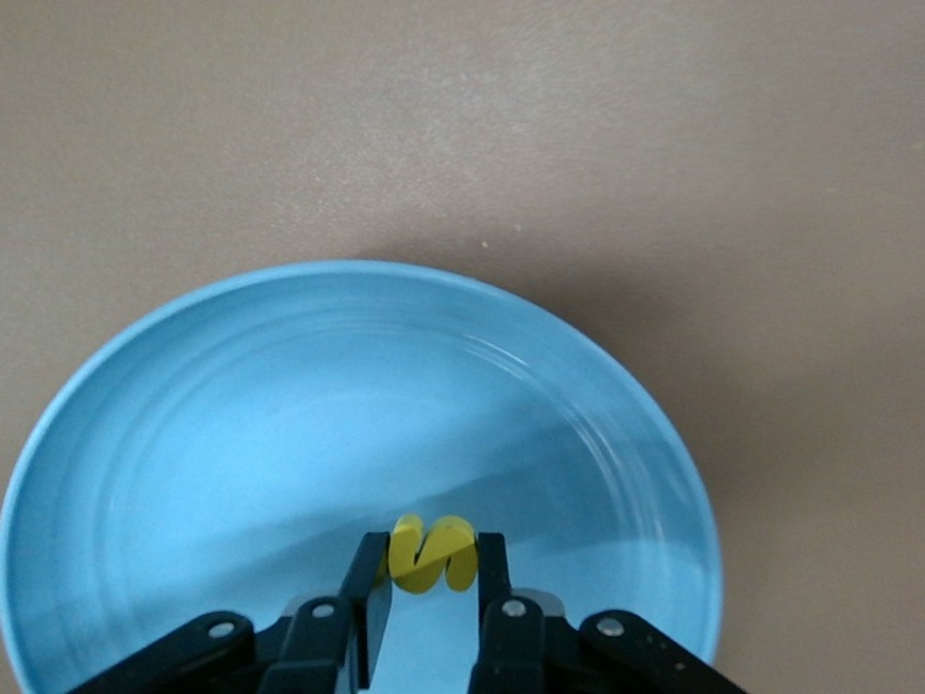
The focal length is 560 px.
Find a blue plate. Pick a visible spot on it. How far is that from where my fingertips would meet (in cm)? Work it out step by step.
Where the fingertips would meet: pixel (431, 565), depth ~ 16.4 cm
Blue plate: pixel (175, 435), depth ~ 16.3 cm
Forward = object depth - fingertip depth = 16.3 - 16.4 = -0.1 cm
Right of the fingertips ~ -7.5 cm
Down from the fingertips ~ -3.8 cm
Straight-line distance = sqrt(forward**2 + right**2 + down**2) = sqrt((-0.1)**2 + (-7.5)**2 + (-3.8)**2) = 8.4 cm
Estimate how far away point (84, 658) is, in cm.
16.7
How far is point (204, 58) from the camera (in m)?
0.147
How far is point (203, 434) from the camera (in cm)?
16.4
